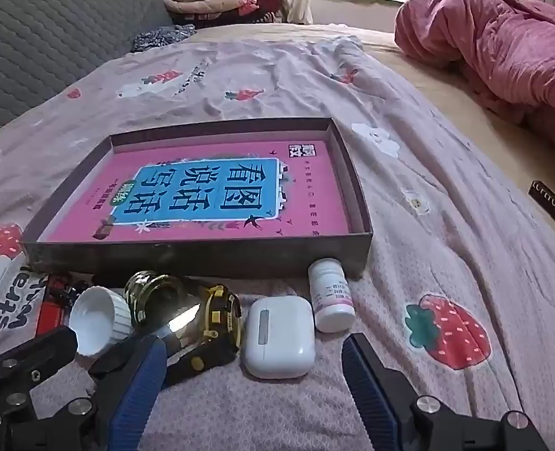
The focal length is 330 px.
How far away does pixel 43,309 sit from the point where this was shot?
21.3 cm, roughly.
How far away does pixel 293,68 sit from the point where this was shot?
68.0 cm, roughly.
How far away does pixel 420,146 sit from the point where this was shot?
40.0 cm, roughly.
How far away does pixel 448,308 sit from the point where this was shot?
21.4 cm, roughly.
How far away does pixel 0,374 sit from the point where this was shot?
7.9 cm, roughly.
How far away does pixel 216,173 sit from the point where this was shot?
35.1 cm, roughly.
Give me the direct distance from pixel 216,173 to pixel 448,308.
Roughly 26.4 cm.
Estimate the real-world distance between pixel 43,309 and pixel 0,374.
My estimate is 16.1 cm.
